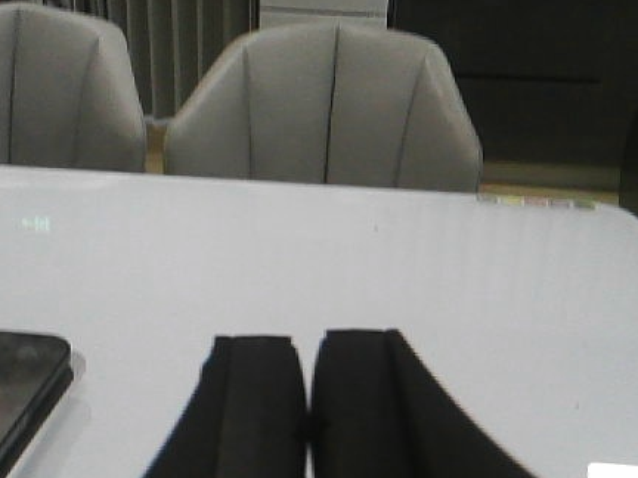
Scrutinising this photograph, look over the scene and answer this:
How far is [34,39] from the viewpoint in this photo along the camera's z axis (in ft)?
3.77

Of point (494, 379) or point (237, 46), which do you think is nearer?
point (494, 379)

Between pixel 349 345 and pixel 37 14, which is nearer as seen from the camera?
pixel 349 345

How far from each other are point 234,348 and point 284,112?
1.06 m

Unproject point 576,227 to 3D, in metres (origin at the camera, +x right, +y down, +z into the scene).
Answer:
(0.275, -0.013, 0.792)

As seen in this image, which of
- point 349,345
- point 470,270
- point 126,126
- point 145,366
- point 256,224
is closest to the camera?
point 349,345

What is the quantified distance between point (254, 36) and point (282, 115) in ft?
0.46

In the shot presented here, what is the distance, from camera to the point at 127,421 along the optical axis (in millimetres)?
447

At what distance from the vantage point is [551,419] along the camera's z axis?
477 millimetres

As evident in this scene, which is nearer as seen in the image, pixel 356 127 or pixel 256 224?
pixel 256 224

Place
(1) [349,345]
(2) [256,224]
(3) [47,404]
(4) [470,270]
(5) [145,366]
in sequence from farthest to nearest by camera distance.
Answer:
(2) [256,224] → (4) [470,270] → (5) [145,366] → (3) [47,404] → (1) [349,345]

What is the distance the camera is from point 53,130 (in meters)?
1.15

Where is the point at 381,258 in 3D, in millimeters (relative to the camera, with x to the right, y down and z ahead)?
(59, 19, 692)

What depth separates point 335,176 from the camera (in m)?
1.17

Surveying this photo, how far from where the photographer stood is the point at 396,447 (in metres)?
0.09

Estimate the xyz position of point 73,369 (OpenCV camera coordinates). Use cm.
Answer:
(-15.6, 8.2, 46.3)

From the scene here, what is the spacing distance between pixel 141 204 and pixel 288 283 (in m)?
0.25

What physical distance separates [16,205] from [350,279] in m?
0.39

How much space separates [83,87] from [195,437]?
112.3cm

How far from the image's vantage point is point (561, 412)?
484 millimetres

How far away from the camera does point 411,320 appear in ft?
1.92

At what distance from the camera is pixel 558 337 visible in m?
0.57

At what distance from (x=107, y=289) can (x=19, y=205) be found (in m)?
0.24
